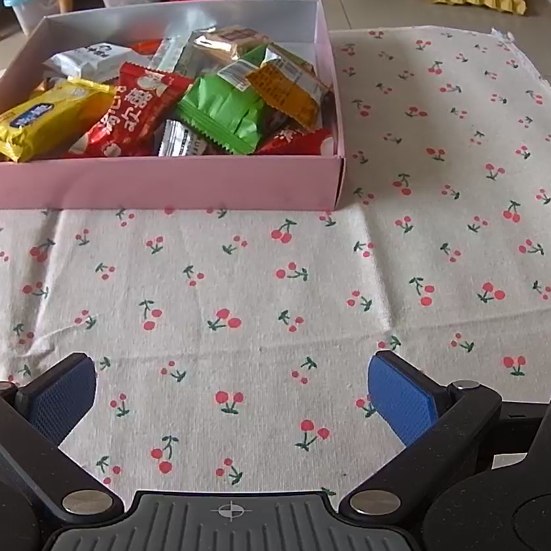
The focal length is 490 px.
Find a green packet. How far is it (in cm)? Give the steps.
Location: (222, 112)
Endpoints: (209, 138), (240, 89)
Apparent size = √((240 − 209)² + (138 − 89)²) = 58 px
Actual size ≈ 3.5 cm
Depth = focal length × actual size / apparent size = 490 × 3.5 / 58 = 29.6 cm
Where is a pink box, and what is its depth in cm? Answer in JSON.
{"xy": [305, 183], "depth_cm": 27.8}
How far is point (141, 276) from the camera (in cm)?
27.9
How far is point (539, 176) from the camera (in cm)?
28.8
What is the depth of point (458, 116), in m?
0.335
